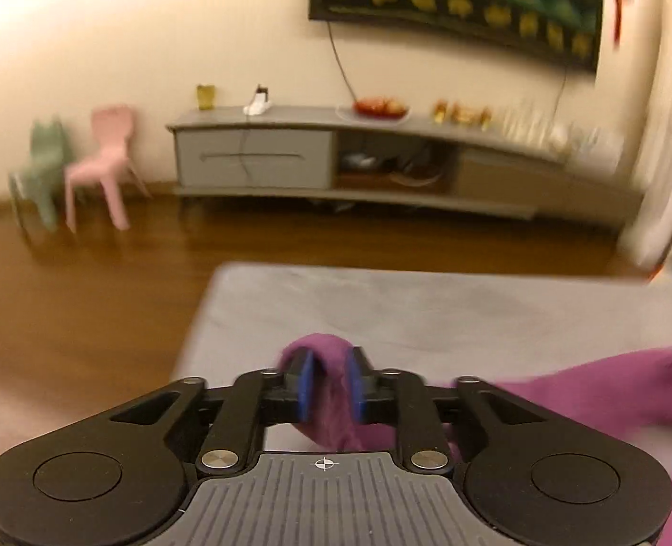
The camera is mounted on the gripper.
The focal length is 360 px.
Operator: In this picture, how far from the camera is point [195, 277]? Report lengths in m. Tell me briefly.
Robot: From the viewpoint of this photo, point [195, 277] is 1.39 m away.
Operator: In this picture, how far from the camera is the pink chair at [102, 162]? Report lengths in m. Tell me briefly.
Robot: In camera coordinates, the pink chair at [102, 162] has a depth of 1.44 m.
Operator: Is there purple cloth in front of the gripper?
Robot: Yes, a piece of purple cloth is in front of the gripper.
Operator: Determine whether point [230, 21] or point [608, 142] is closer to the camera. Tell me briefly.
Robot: Depth-wise, of point [230, 21] and point [608, 142], the nearer is point [230, 21].
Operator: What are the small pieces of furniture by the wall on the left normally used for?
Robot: Sitting on.
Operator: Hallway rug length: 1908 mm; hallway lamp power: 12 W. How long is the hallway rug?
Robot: 1908 mm.
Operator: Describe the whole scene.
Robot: A black gripper with blue-tipped fingers is in front of purple cloth on a pale surface. Behind it is a brown floor and a long low cabinet with various items on top. Two small chairs, one pink and one green, stand by the wall on the left, and part of a dark screen or panel shows above the cabinet.
